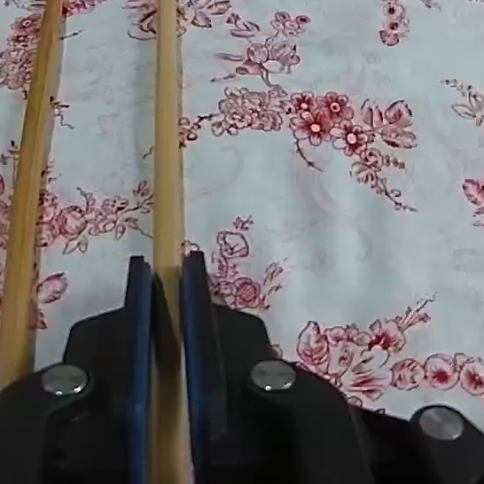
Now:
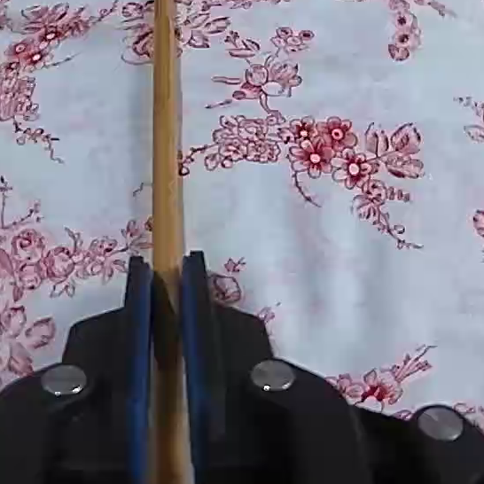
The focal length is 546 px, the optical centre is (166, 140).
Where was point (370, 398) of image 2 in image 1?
[376, 347]
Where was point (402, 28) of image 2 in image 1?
[391, 17]
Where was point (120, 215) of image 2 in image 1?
[130, 177]
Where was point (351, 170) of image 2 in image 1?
[349, 139]
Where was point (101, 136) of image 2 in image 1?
[110, 104]
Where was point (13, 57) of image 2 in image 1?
[20, 30]
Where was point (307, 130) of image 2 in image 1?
[307, 103]
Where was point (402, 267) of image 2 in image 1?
[400, 227]
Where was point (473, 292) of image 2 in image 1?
[466, 251]
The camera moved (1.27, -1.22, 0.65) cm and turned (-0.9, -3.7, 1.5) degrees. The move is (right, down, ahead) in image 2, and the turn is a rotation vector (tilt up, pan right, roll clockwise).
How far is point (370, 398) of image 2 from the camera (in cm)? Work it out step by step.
In image 1: (376, 347)
Lens distortion: too large to triangulate
Estimated depth ~ 10.7 cm
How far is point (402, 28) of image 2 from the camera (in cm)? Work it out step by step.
In image 1: (391, 17)
Lens distortion: too large to triangulate
Estimated depth ~ 17.4 cm
